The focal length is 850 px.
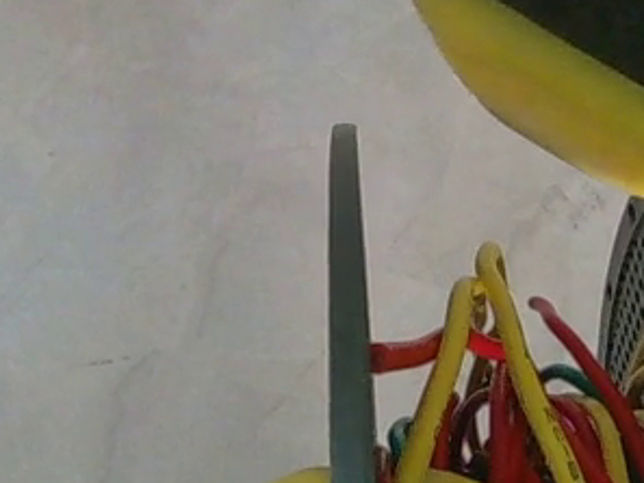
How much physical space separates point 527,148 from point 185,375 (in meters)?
0.163

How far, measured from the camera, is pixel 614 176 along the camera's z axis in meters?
0.073

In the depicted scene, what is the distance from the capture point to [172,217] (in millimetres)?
368

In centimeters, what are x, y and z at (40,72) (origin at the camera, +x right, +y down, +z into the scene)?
(-13.5, -8.2, 41.3)

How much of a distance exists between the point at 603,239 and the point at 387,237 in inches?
3.28

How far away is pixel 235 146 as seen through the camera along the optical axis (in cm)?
37.1

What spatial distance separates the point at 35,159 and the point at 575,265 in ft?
0.806

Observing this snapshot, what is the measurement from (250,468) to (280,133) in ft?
0.454

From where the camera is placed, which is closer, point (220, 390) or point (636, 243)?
point (636, 243)

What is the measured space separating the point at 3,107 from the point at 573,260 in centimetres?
27.5

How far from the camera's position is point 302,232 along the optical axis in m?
0.350

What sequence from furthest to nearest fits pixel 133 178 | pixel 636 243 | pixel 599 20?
pixel 133 178 > pixel 636 243 > pixel 599 20

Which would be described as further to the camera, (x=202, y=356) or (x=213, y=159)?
(x=213, y=159)

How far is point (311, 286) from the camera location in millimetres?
341

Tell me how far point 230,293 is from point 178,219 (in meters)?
0.042

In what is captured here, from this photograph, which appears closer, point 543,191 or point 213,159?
point 543,191

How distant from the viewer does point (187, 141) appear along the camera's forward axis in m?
0.378

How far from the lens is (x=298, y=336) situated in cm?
33.6

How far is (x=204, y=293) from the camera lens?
35.3 cm

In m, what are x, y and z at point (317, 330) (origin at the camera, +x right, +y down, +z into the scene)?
(-0.001, 0.034, 0.335)

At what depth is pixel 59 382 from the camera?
358mm

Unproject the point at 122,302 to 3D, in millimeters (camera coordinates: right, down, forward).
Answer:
(-83, 25, 362)

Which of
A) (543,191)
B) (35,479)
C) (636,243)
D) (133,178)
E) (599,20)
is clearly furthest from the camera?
(133,178)
